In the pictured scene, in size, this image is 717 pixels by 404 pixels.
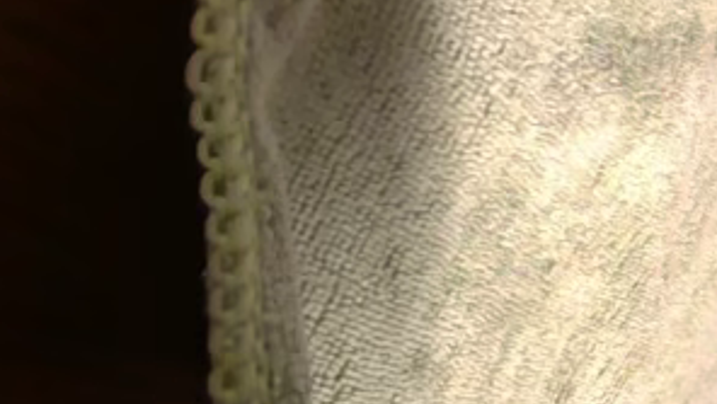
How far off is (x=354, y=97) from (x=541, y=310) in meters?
0.07

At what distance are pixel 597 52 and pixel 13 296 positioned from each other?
0.10 meters

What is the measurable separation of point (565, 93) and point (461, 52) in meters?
0.03

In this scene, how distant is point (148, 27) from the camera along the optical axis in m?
0.08

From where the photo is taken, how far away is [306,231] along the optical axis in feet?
0.33

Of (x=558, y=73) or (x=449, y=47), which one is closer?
(x=449, y=47)

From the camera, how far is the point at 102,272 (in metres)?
0.08

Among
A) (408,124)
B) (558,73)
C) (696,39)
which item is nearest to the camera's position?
(408,124)

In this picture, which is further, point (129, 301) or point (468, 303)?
point (468, 303)

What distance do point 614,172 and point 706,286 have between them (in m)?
0.07

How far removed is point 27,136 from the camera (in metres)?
0.07

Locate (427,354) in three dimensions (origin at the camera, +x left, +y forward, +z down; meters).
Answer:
(-0.011, 0.128, 0.025)

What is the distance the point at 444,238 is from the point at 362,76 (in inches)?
1.31

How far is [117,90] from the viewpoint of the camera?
77 mm

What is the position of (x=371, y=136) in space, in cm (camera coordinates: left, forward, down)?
(-0.1, 10.4, -0.8)

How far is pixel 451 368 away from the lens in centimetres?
13.4

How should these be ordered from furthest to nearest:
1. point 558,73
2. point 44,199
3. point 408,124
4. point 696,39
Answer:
point 696,39 → point 558,73 → point 408,124 → point 44,199

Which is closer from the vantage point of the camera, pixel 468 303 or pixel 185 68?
pixel 185 68

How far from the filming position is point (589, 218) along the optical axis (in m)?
0.15

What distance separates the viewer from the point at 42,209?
2.94 inches

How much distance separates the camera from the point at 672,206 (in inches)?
7.11

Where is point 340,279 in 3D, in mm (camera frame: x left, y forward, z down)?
(3, 107, 11)
